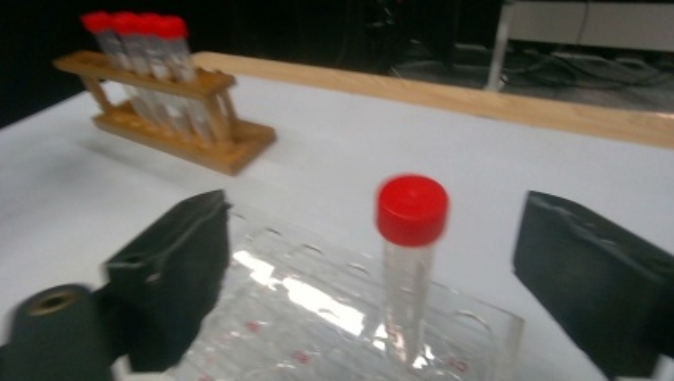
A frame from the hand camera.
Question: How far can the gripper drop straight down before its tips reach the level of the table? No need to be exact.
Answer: 4 inches

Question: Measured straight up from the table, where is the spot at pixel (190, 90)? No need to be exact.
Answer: 3 inches

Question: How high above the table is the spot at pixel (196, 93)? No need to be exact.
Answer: 3 inches

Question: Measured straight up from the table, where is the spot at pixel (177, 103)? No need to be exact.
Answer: 2 inches

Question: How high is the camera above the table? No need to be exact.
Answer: 8 inches

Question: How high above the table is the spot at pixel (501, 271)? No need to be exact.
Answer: 0 inches

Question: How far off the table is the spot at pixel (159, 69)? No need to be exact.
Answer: 4 inches

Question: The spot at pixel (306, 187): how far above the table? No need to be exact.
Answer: 0 inches

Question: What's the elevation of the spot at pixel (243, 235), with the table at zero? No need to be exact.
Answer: 3 inches

